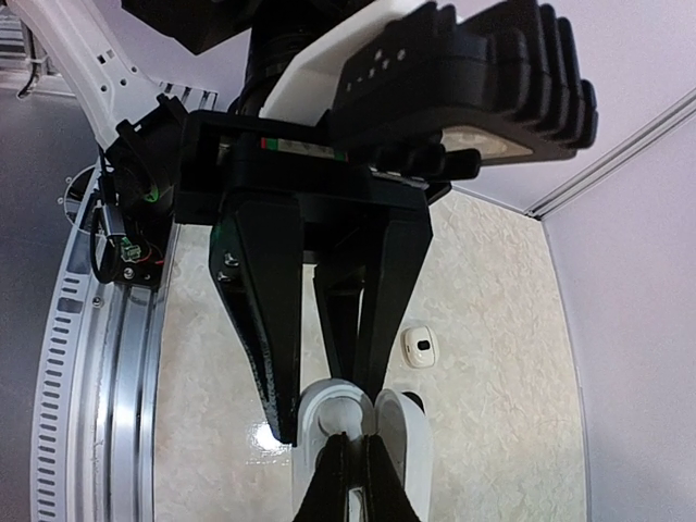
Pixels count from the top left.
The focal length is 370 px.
Q: What is the depth value of the spot at (231, 451)? Measure in inches. Just the number.
A: 12.8
Q: Give me the depth of the spot at (389, 436). Measure in inches. Just the number.
A: 4.0
Q: I'd like the distance from the camera to the spot at (649, 331). Measure in inches. Just the number.
A: 20.2
Q: distance the spot at (440, 337) and the spot at (527, 460)
Measure in inches. Just the number.
A: 10.2
Q: distance from camera to the spot at (483, 239)? Measure in inches. Just the number.
A: 24.8
